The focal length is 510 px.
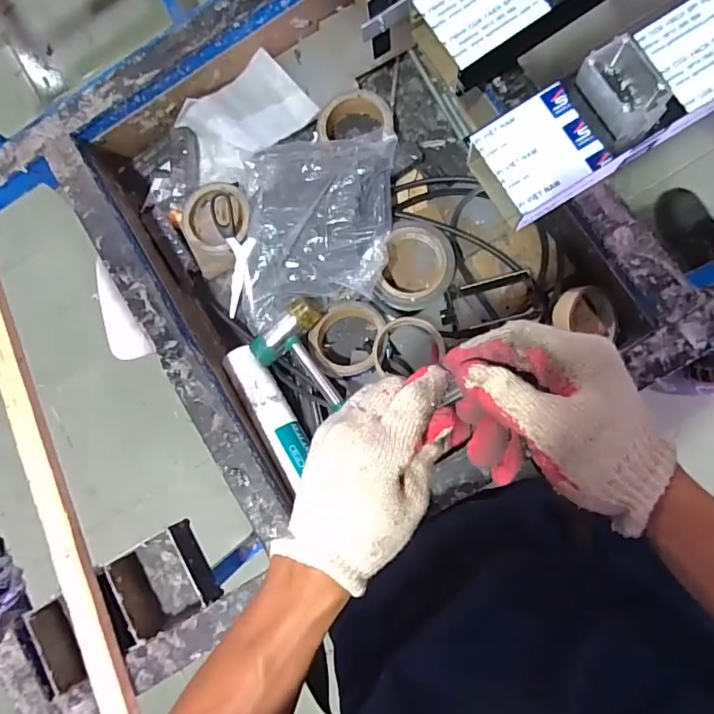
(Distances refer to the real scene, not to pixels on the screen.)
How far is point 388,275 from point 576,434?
414 mm

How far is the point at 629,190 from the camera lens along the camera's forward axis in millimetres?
1371

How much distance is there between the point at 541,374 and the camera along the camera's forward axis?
1.016 ft

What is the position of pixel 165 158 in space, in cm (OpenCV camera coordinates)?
(-27.2, -28.2, 72.4)

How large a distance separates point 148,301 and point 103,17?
61.67 inches

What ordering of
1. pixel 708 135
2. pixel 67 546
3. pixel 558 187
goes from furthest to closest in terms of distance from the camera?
pixel 708 135 > pixel 67 546 > pixel 558 187

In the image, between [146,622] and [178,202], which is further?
[178,202]

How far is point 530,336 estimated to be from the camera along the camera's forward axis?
0.309 m

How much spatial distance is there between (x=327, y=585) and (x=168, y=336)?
1.242ft

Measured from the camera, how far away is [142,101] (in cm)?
65.4

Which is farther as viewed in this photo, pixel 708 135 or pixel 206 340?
pixel 708 135

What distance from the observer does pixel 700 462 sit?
1.311m

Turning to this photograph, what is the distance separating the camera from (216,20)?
628mm

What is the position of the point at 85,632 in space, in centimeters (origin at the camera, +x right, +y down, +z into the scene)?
(-28.9, 29.3, 54.2)

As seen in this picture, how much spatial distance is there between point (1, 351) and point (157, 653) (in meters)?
0.386

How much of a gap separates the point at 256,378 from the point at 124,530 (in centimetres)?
102.9

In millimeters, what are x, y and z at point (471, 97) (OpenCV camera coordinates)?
(152, -345, 676)

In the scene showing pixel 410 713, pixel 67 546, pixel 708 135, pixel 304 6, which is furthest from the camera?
pixel 708 135

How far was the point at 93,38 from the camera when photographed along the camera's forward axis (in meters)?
1.631

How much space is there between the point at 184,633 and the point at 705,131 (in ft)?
5.248

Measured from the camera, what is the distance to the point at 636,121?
18.76 inches

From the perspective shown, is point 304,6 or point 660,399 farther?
point 660,399

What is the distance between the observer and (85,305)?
1.423 metres
